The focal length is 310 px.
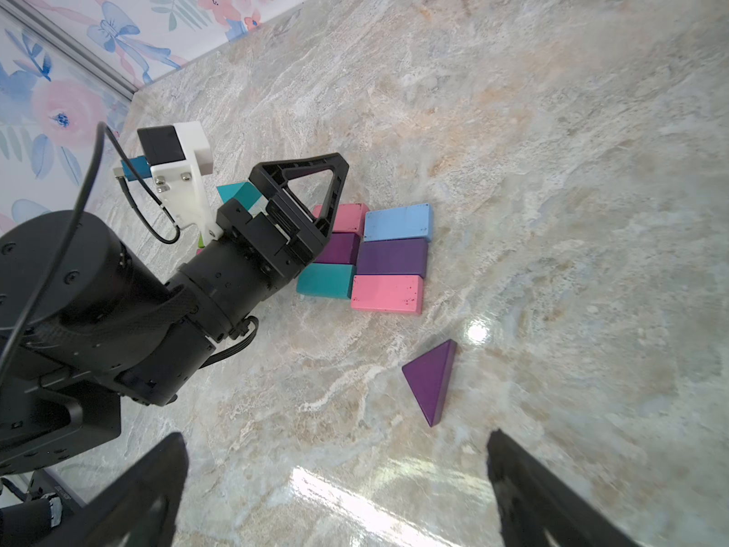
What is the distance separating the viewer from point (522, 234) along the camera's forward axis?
248 millimetres

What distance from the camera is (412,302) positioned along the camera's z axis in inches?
10.02

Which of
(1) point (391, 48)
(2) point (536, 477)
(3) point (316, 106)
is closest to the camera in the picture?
(2) point (536, 477)

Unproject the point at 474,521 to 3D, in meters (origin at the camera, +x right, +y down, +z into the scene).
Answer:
(0.074, 0.156, 0.213)

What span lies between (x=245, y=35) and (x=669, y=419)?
682mm

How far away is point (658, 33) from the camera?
24.5 centimetres

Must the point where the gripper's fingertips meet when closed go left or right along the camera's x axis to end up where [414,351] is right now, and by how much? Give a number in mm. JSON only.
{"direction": "right", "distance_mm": 47}

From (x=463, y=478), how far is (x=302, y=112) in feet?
1.322

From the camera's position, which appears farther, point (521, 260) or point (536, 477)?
point (521, 260)

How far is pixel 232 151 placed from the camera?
0.444 meters

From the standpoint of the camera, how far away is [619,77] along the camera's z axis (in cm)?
24.7

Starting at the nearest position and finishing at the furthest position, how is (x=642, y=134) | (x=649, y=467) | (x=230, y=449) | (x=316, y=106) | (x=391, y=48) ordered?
1. (x=649, y=467)
2. (x=642, y=134)
3. (x=230, y=449)
4. (x=391, y=48)
5. (x=316, y=106)

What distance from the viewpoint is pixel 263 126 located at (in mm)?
426

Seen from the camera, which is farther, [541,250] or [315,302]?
[315,302]

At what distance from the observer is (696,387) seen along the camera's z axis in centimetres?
18.9

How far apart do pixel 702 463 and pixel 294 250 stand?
10.16 inches

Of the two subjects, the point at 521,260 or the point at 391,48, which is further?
the point at 391,48

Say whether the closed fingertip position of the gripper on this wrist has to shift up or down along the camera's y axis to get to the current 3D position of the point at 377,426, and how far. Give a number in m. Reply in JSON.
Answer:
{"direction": "down", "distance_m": 0.068}

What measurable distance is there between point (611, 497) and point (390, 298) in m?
0.176

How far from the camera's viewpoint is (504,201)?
0.260m

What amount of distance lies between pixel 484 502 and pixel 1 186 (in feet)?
2.971

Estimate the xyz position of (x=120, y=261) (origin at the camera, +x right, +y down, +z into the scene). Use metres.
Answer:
(-0.115, -0.005, 0.136)

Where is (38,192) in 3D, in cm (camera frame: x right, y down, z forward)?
(-68.4, -15.8, 58.9)

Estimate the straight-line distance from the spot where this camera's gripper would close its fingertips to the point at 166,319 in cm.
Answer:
13.2

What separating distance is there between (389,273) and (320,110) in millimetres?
235

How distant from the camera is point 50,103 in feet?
1.931

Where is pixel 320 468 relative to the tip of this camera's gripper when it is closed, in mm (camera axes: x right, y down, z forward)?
(-32, 108, 171)
